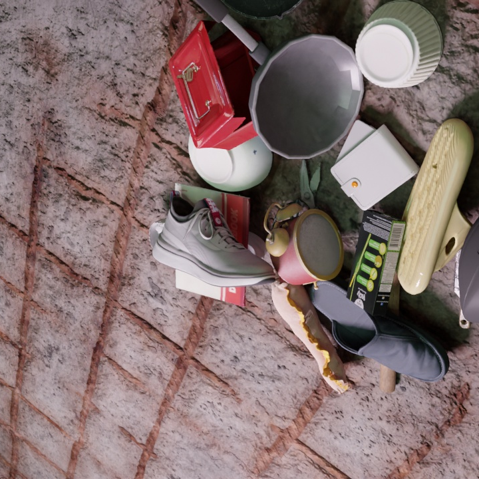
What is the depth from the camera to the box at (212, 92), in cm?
92.4
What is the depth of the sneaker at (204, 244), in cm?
102.7
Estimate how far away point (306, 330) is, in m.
1.06
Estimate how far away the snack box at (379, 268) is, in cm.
94.7
